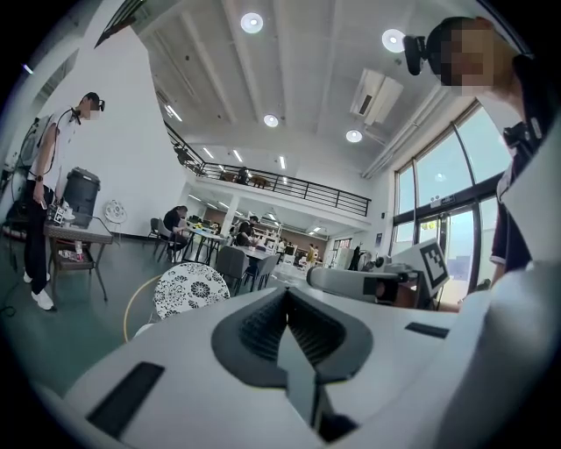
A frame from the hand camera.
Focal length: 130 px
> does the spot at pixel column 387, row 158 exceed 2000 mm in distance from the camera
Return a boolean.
True
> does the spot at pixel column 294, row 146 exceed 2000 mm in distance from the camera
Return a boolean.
True
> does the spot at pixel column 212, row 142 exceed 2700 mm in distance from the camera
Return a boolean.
True
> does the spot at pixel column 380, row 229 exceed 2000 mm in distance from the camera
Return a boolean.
True
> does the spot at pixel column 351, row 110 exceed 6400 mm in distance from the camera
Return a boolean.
False
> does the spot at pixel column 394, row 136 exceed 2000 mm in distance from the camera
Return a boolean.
True
